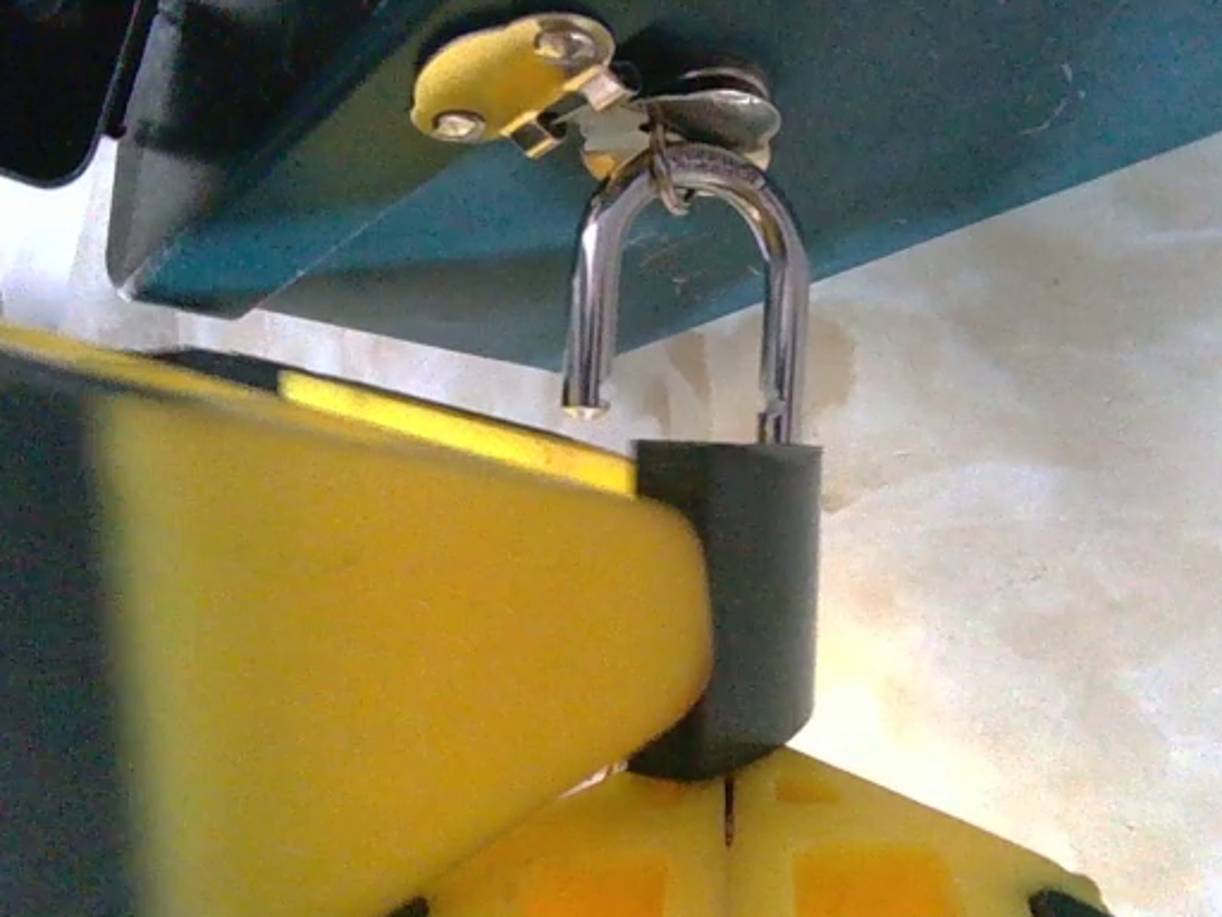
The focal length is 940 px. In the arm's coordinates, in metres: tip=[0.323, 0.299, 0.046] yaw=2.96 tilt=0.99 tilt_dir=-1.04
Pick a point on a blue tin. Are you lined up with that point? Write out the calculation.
Blue tin: at (1027, 20)
Spot straight below the gripper: (914, 765)
Offset right in the image ≈ 0.040 m
Offset up in the image ≈ 0.067 m
Image right, in the arm's axes = (cos(yaw), sin(yaw)) = (cos(2.96), sin(2.96)) = (-0.984, 0.181)
Image up, in the arm's axes = (-sin(yaw), cos(yaw)) = (-0.181, -0.984)
Move = offset right × image right + offset up × image up = 0.040 × (-0.984, 0.181) + 0.067 × (-0.181, -0.984) = (-0.051, -0.059) m
Goal = tip + move = (0.323, 0.299) + (-0.051, -0.059) = (0.272, 0.240) m
Length of the move = √((-0.051)² + (-0.059)²) = 0.078 m
Lined up (within 0.02 m)? 0.078 ≥ 0.02, so no
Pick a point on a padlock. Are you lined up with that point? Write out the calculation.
Padlock: at (757, 583)
Spot straight below the gripper: (914, 765)
Offset right in the image ≈ 0.016 m, ignoring height (the point only appears left of the landing spot because of the viewpoint)
Offset up in the image ≈ 0.020 m
Image right, in the arm's axes = (cos(yaw), sin(yaw)) = (cos(2.96), sin(2.96)) = (-0.984, 0.181)
Image up, in the arm's axes = (-sin(yaw), cos(yaw)) = (-0.181, -0.984)
Move = offset right × image right + offset up × image up = 0.016 × (-0.984, 0.181) + 0.020 × (-0.181, -0.984) = (-0.019, -0.017) m
Goal = tip + move = (0.323, 0.299) + (-0.019, -0.017) = (0.304, 0.282) m
Length of the move = √((-0.019)² + (-0.017)²) = 0.025 m
Lined up (within 0.02 m)? 0.025 ≥ 0.02, so no
